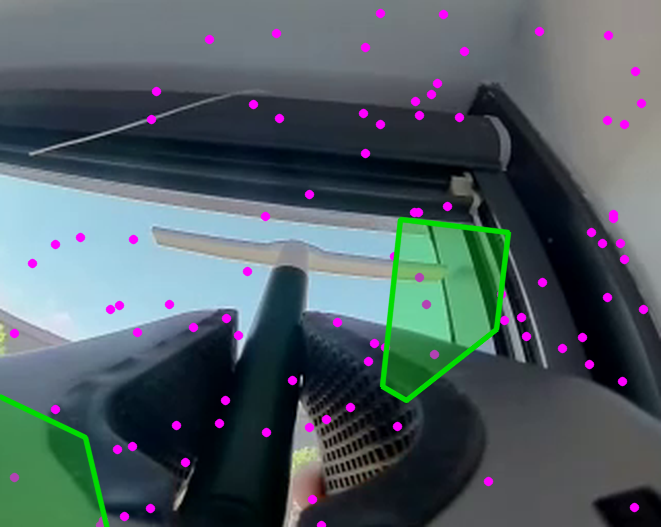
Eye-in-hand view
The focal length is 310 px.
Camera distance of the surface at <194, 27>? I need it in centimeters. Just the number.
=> 23
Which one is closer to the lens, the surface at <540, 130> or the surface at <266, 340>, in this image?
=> surface at <266, 340>
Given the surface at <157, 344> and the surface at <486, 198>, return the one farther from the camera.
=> surface at <486, 198>
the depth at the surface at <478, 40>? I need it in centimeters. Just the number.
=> 25
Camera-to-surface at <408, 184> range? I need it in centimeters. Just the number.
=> 24
